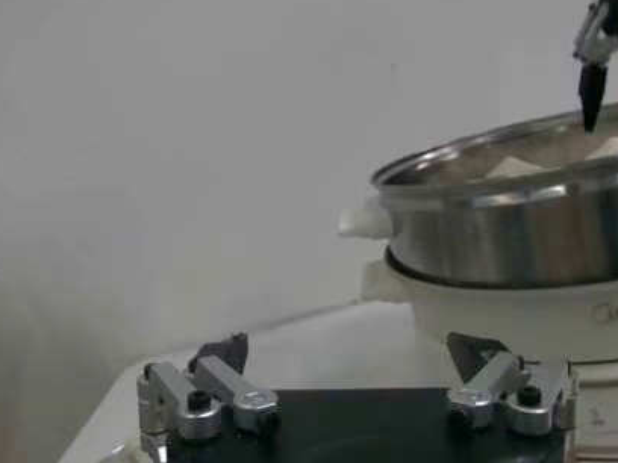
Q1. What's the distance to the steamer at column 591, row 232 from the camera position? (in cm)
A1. 28.1

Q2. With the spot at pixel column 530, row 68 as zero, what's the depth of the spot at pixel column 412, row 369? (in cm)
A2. -15.1

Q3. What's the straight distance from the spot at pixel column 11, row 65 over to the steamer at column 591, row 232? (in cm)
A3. 72.1

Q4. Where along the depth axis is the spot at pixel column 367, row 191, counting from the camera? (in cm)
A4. 72.4

